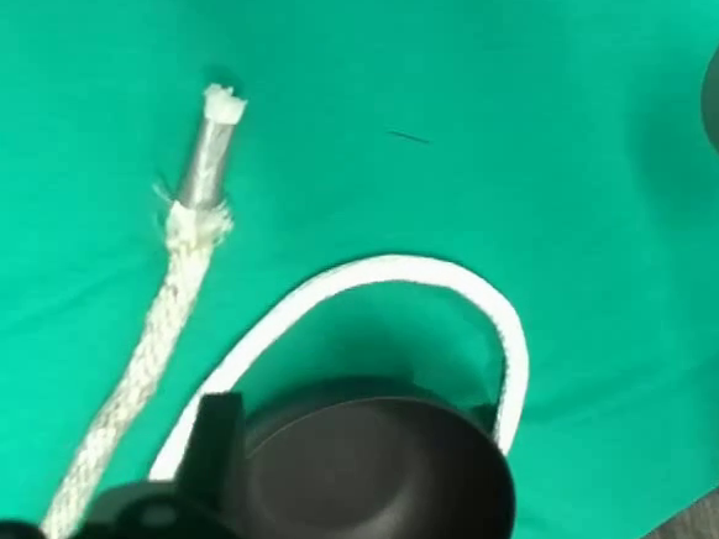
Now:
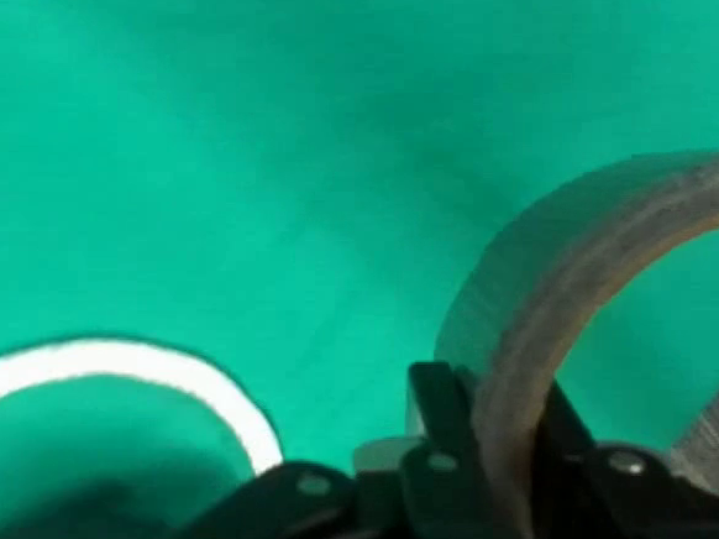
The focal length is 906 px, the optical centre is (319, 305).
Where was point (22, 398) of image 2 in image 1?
[387, 289]
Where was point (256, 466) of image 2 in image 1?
[506, 391]
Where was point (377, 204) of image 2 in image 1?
[661, 237]
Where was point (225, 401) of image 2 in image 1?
[512, 336]
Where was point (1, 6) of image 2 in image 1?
[517, 23]
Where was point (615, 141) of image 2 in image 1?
out of view
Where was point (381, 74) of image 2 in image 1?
[707, 153]
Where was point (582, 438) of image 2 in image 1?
on the gripper
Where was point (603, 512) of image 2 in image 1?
on the gripper
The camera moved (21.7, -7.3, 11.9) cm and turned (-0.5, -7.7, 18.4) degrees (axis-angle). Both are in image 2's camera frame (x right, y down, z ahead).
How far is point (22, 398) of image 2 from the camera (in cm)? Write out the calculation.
Same point in image 1: (387, 289)
Lens distortion: small
With the camera's turn undone = (387, 289) rotated by (0.5, 7.7, -18.4) degrees = (499, 240)
Parallax in x = 499 - 22 = 477 px
Pixels from centre = 499 - 319 = 180 px
Depth = (focal length × move right - pixels from centre × move ahead) / parallax = (906 × 21.7 - 180 × 11.9) / 477 = (19660.2 - 2142) / 477 = 17518.2 / 477 = 36.7 cm
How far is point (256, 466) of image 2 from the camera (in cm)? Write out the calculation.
Same point in image 1: (506, 391)
Lens distortion: small
With the camera's turn undone = (506, 391) rotated by (0.5, 7.7, -18.4) degrees = (653, 301)
Parallax in x = 653 - 256 = 397 px
Pixels from centre = 653 - 319 = 334 px
Depth = (focal length × move right - pixels from centre × move ahead) / parallax = (906 × 21.7 - 334 × 11.9) / 397 = (19660.2 - 3974.6) / 397 = 15685.6 / 397 = 39.5 cm
